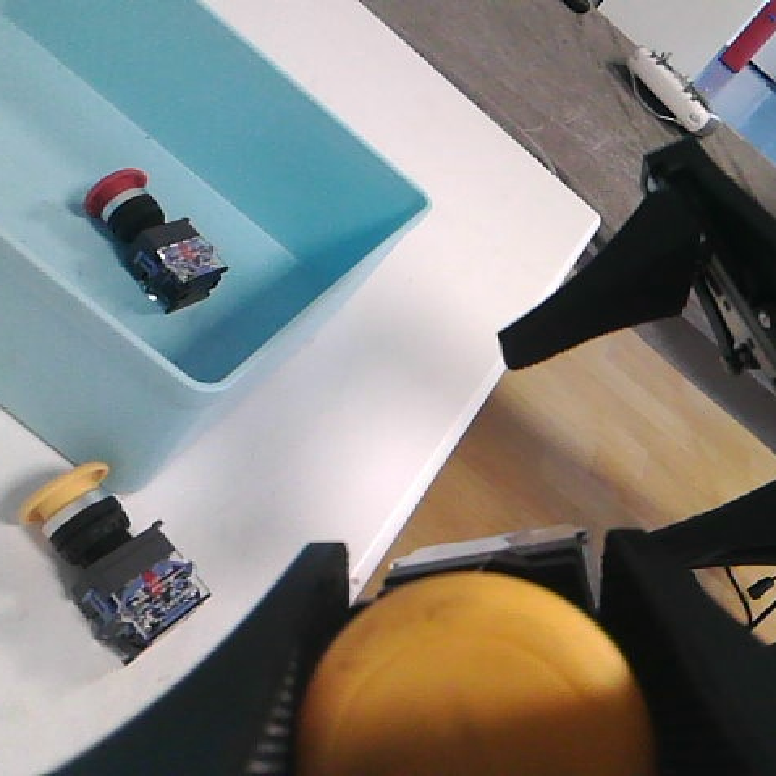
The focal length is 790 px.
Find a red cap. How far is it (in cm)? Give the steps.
Pixel: (126, 178)
Endpoints: (84, 209), (140, 170)
Size in the image = √((140 - 84)² + (209 - 170)²) = 68 px
Real size ≈ 3.8 cm
Distance = focal length × real size / size in the image = 790 × 3.8 / 68 = 44.1 cm
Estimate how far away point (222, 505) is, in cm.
40.4
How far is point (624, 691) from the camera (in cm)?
8.3
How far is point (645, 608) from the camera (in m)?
0.089
